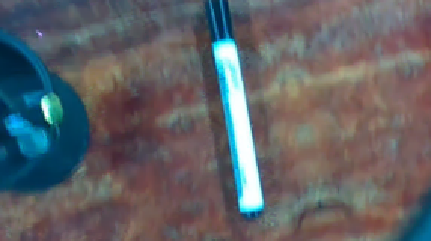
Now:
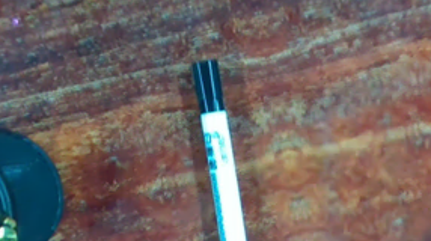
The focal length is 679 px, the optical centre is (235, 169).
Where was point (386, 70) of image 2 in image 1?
[376, 5]
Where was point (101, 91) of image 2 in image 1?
[124, 32]
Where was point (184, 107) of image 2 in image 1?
[198, 45]
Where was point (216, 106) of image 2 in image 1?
[226, 36]
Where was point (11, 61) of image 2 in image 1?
[43, 6]
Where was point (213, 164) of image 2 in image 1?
[225, 92]
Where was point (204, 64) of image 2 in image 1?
[215, 0]
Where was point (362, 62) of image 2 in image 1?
out of view
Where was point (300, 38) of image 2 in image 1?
out of view
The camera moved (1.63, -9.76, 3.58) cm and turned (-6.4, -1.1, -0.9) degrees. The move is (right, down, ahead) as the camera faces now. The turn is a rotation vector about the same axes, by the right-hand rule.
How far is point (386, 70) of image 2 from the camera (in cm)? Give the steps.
Match in image 1: (376, 5)
Lens distortion: small
With the camera's turn undone = (376, 5) rotated by (6.4, 1.1, 0.9) degrees = (398, -76)
Shift in y = -76 - 70 = -146 px
Pixels from centre = -76 - 169 = -245 px
Depth = (focal length × move down - pixels from centre × move ahead) / shift = (679 × (-9.76) - (-245) × 3.58) / (-146) = (-6627.04 - (-877.1)) / (-146) = -5749.94 / (-146) = 39.4 cm
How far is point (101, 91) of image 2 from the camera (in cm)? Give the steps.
Match in image 1: (124, 32)
Lens distortion: small
With the camera's turn undone = (124, 32) rotated by (6.4, 1.1, 0.9) degrees = (137, -50)
Shift in y = -50 - 91 = -141 px
Pixels from centre = -50 - 169 = -219 px
Depth = (focal length × move down - pixels from centre × move ahead) / shift = (679 × (-9.76) - (-219) × 3.58) / (-141) = (-6627.04 - (-784.02)) / (-141) = -5843.02 / (-141) = 41.4 cm
